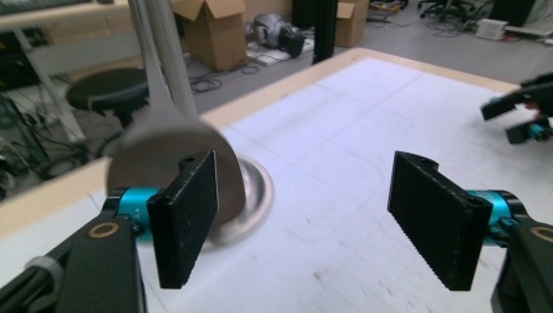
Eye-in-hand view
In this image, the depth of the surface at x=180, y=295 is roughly 23 cm.
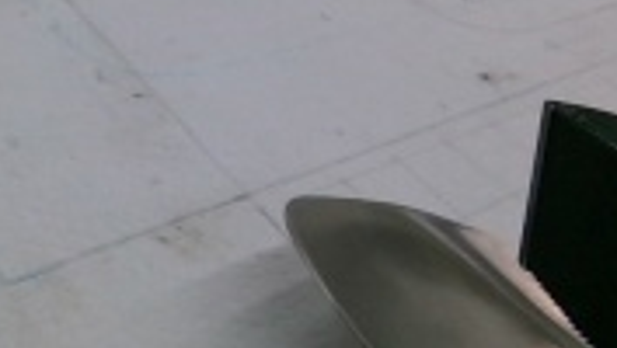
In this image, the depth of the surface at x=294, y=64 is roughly 24 cm.
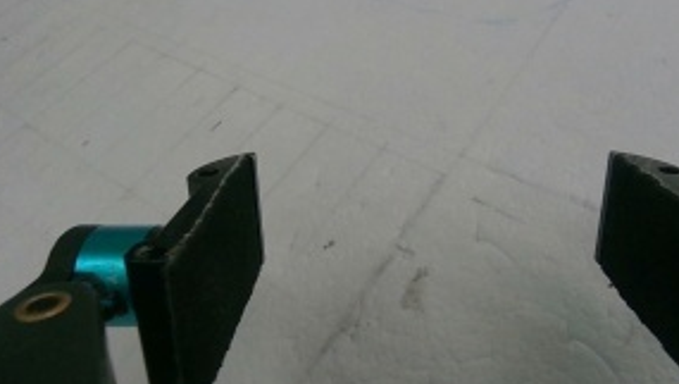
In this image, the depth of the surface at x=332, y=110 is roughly 16 cm.
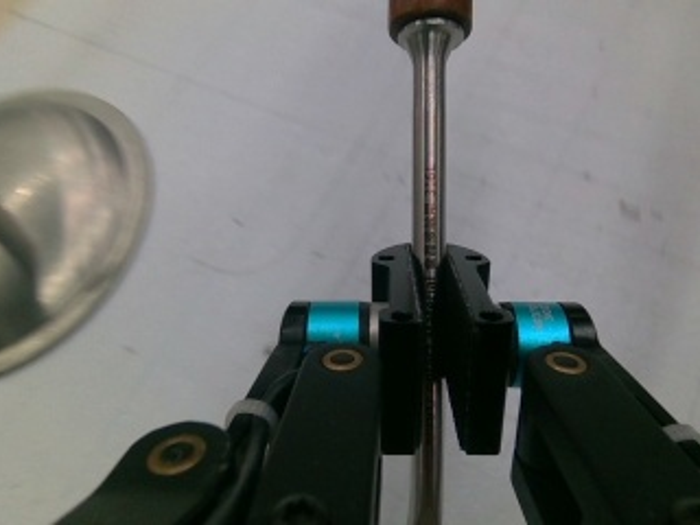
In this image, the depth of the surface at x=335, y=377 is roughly 7 cm.
